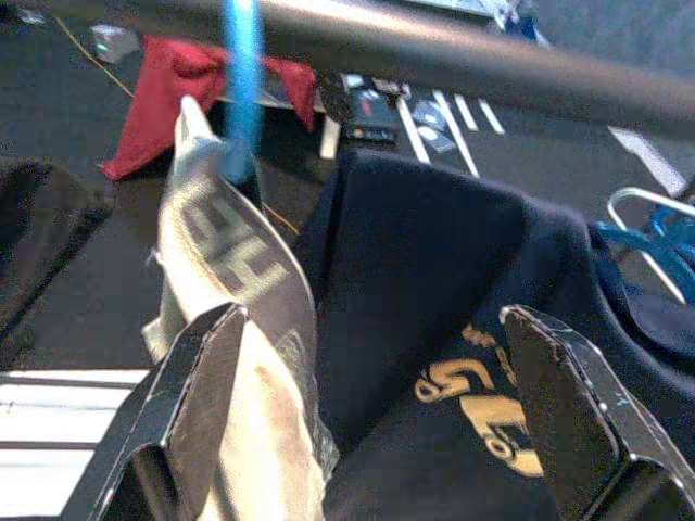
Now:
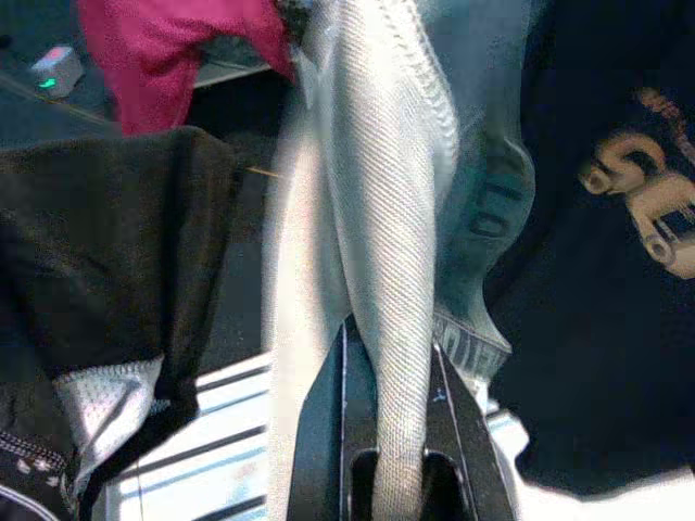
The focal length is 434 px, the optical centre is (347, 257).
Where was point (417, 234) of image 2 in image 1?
moved
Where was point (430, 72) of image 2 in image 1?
moved
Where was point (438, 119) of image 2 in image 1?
moved
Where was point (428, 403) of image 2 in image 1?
out of view
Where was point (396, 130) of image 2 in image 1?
moved
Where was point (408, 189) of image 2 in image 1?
moved
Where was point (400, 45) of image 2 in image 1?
moved
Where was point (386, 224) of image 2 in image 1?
moved
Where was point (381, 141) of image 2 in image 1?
moved
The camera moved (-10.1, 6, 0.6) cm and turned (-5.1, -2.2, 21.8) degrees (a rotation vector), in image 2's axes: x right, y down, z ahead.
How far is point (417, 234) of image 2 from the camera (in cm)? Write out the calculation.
In image 1: it moved, so can't triangulate
Depth ~ 7.2 cm
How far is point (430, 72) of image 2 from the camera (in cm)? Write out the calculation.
In image 1: it moved, so can't triangulate
Depth ~ 8.1 cm
